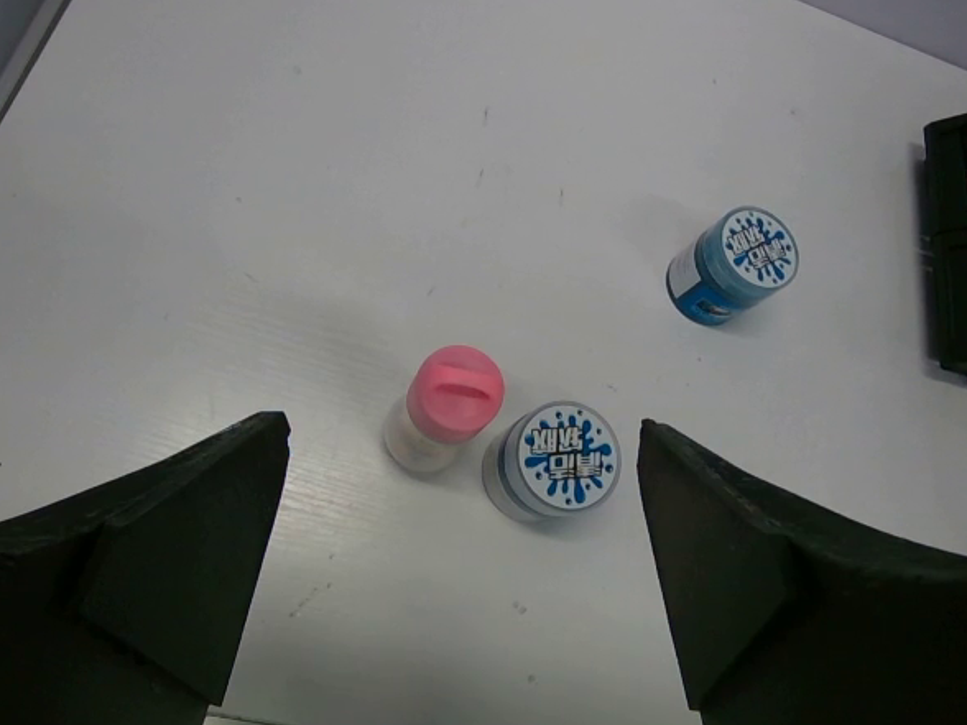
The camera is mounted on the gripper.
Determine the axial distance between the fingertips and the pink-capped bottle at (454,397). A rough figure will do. approximately 9 cm
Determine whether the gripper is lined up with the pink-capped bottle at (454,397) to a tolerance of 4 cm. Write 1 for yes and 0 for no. 0
